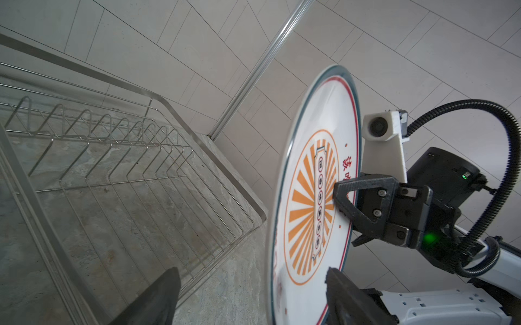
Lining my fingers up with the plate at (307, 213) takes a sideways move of forty-four millimetres right.
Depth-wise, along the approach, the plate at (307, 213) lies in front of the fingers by forty-eight millimetres.
